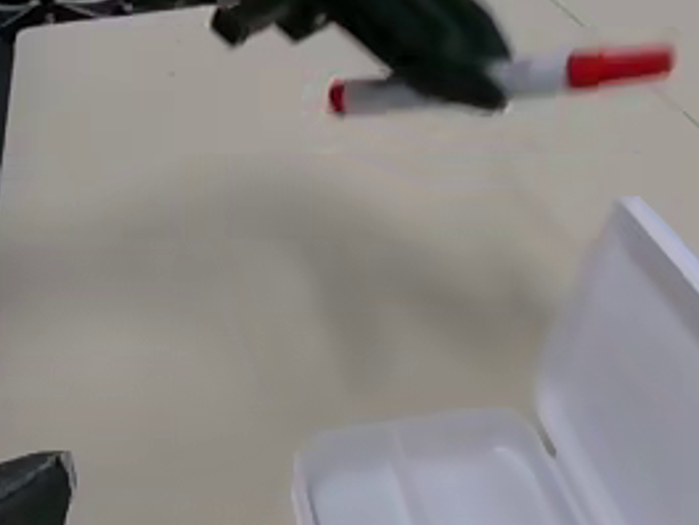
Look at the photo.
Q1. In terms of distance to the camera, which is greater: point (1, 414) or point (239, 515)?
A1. point (1, 414)

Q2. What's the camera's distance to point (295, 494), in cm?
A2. 34.4 cm

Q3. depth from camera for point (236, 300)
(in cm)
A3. 45.0 cm

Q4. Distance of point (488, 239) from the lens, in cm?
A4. 48.0 cm

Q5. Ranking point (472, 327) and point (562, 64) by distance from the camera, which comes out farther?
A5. point (472, 327)

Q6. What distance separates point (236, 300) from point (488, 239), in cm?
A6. 11.9 cm

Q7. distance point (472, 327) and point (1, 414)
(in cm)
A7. 18.9 cm

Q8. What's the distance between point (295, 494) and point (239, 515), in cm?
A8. 2.0 cm

